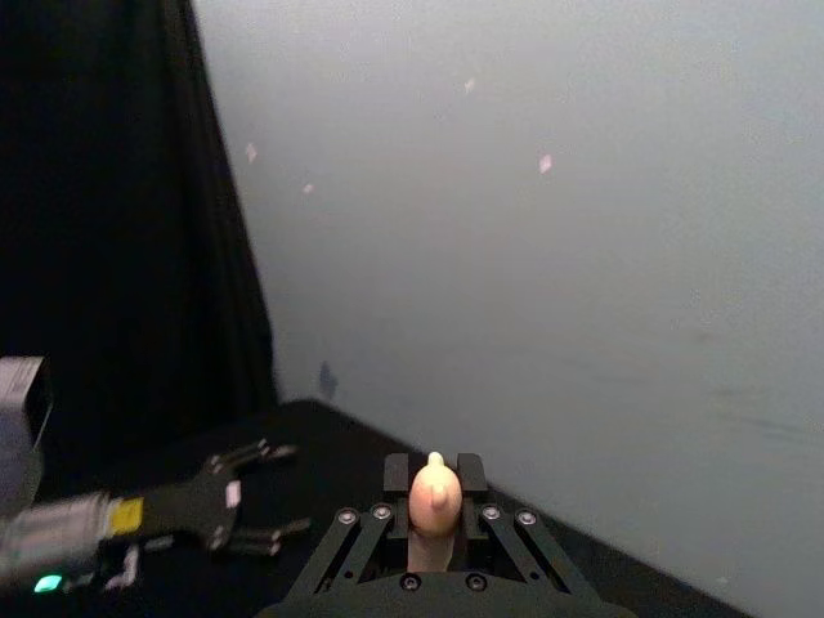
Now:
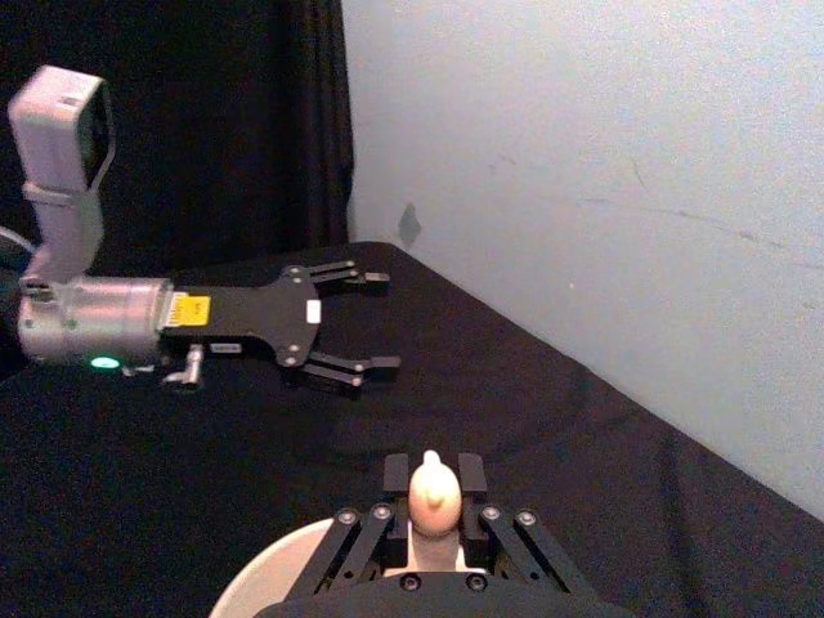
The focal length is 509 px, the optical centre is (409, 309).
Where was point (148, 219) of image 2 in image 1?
[78, 419]
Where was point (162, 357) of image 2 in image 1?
[101, 565]
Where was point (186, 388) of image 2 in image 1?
[124, 589]
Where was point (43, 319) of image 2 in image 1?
out of view
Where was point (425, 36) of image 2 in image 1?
[311, 229]
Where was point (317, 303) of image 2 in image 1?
[236, 484]
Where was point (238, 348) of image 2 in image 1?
[171, 539]
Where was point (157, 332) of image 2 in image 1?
[95, 544]
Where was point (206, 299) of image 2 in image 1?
[138, 502]
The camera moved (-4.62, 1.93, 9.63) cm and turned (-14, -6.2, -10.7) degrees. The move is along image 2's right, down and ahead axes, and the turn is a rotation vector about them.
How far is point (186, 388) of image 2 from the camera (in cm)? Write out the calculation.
Match in image 1: (124, 589)
Lens distortion: small
With the camera's turn undone = (124, 589) rotated by (14, 6.2, 10.7) degrees = (182, 391)
Parallax in x = 182 - 186 = -4 px, too small to triangulate
Depth ≈ 30.1 cm
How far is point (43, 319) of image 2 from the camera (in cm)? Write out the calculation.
Match in image 1: out of view, so can't triangulate
Depth ≈ 28.5 cm
